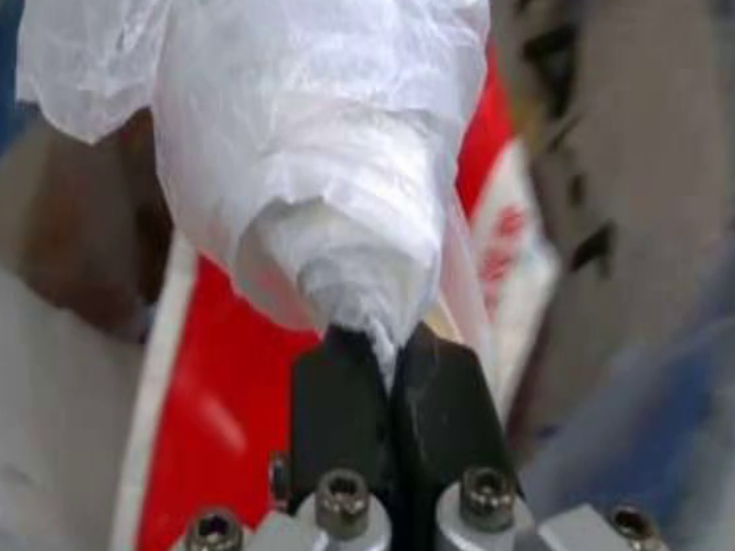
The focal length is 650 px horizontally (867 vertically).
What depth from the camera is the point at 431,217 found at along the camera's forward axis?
0.122 m

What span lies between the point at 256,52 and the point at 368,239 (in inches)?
1.28

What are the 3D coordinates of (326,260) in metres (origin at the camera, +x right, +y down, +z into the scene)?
(-0.008, -0.002, 0.118)

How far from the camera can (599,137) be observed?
0.604 ft

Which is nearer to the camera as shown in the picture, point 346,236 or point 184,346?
point 346,236

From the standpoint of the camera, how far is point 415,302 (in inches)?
4.77

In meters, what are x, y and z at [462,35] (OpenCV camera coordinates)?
(0.019, -0.036, 0.133)

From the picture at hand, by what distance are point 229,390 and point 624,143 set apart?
0.121 metres

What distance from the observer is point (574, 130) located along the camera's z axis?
19.5 centimetres

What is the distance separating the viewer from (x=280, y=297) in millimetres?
129

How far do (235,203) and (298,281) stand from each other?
0.016m

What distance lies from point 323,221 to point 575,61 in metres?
0.107

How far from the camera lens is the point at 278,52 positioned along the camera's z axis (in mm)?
119

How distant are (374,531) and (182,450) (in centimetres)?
11.2

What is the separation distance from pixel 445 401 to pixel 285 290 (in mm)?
37

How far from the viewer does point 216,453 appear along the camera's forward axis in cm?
18.9

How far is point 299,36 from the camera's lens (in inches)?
4.72

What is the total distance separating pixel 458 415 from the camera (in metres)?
0.107

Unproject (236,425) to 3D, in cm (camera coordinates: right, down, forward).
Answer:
(-4.0, 3.4, 19.1)
